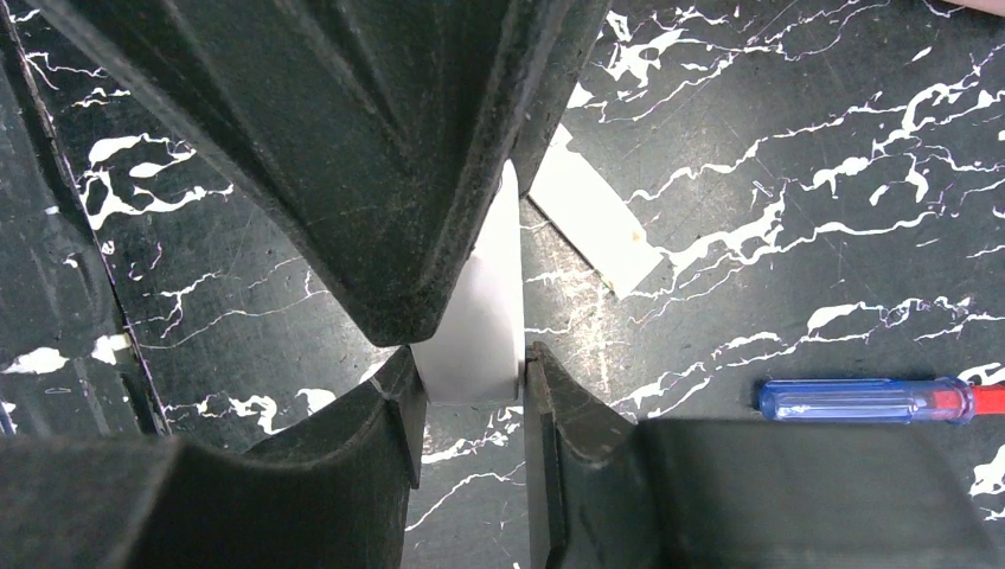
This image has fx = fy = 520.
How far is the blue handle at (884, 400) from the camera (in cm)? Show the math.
True size: about 9.9 cm
Endpoints: (759, 400), (973, 400)
Apparent size = 973 - 759 = 214 px
Distance from the camera = focal length * true size / apparent size = 520 * 9.9 / 214 = 24.1 cm
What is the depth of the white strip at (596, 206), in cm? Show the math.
True size: about 3.1 cm
Endpoints: (564, 235), (614, 191)
Apparent size = sqrt((614 - 564)^2 + (235 - 191)^2) = 67 px
Distance from the camera = focal length * true size / apparent size = 520 * 3.1 / 67 = 24.1 cm
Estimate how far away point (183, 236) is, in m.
0.249
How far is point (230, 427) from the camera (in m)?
0.260
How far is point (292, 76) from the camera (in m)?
0.061
